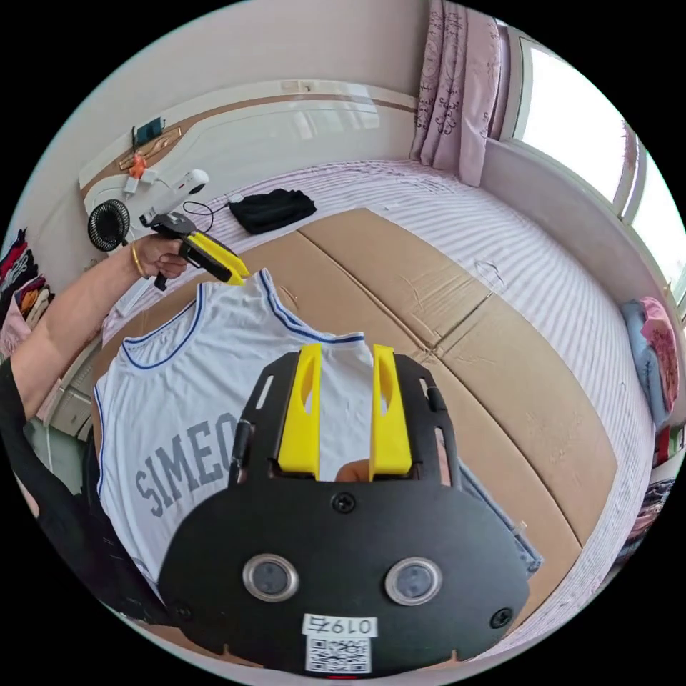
The surface at (204, 319) and the surface at (241, 397) are 22.1 centimetres apart.
The surface at (291, 176) has a depth from the camera of 87.3 centimetres.
Comparing the surface at (504, 229) and the surface at (274, 233), the more distant object is the surface at (504, 229).
The surface at (436, 476) sits 5.4 centimetres from the camera.
The distance between the lens and the surface at (204, 319) is 39.8 centimetres.
Between the surface at (358, 172) and the surface at (241, 397), the nearer to the camera turns out to be the surface at (241, 397).
